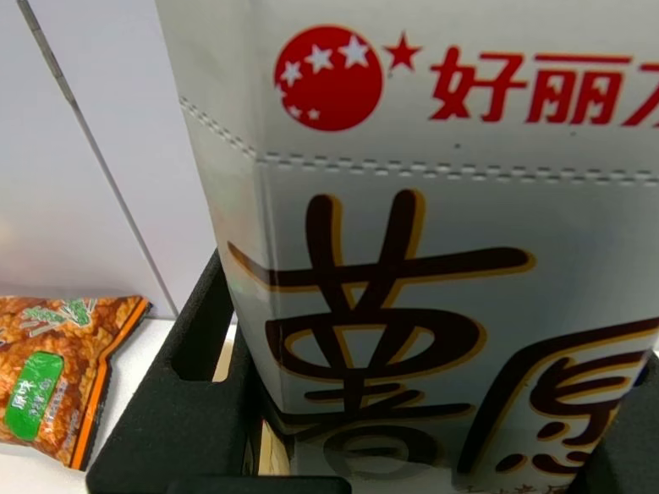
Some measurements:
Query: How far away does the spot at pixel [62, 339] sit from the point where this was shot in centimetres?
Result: Around 30.7 cm.
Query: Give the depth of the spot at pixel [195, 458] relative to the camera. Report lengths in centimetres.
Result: Around 7.4 cm.
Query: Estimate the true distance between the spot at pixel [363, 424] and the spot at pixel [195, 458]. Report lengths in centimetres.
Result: Around 2.5 cm.
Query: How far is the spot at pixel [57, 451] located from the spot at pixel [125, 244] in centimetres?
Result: Around 11.3 cm.
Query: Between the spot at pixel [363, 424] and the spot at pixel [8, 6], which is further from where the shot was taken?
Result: The spot at pixel [8, 6].
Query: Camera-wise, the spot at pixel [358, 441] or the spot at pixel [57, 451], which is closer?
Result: The spot at pixel [358, 441].
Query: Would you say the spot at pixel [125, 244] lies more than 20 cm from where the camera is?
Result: Yes.
